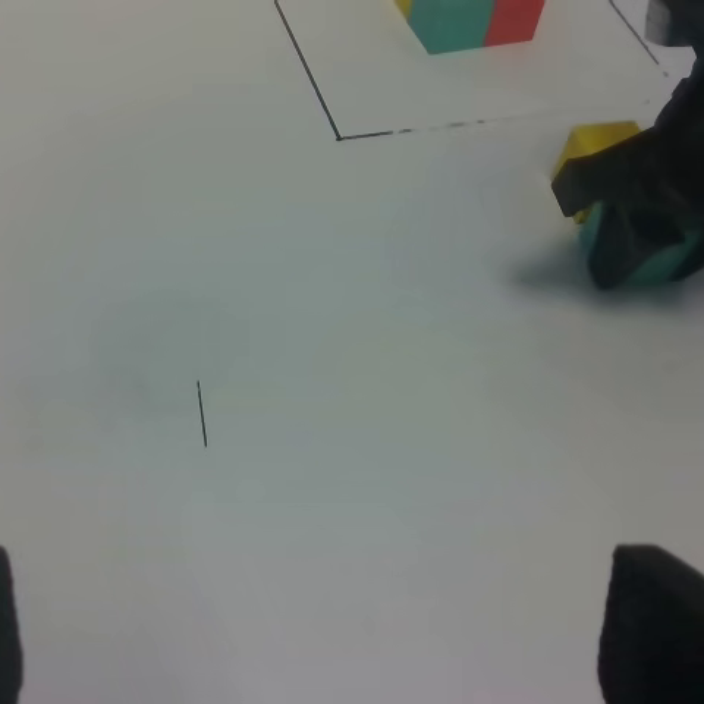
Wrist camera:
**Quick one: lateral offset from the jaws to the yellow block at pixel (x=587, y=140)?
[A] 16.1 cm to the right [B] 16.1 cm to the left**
[A]

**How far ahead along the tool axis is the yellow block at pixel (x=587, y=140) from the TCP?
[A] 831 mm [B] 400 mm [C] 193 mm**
[B]

